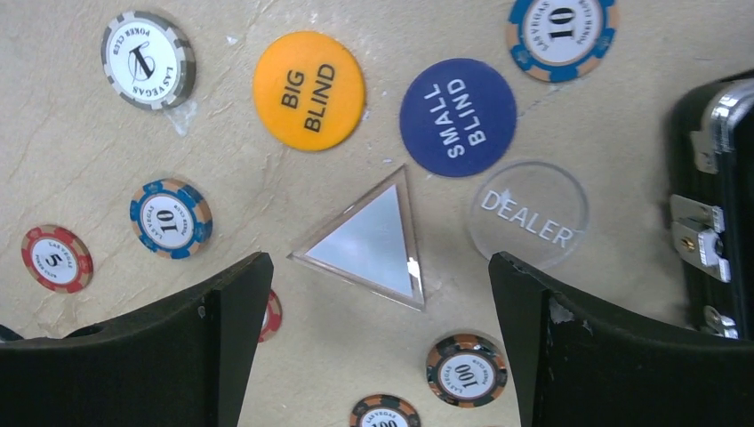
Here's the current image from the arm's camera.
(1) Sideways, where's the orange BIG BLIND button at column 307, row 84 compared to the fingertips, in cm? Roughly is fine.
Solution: 3 left
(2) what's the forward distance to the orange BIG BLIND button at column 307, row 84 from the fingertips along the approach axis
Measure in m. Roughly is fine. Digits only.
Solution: 0.06
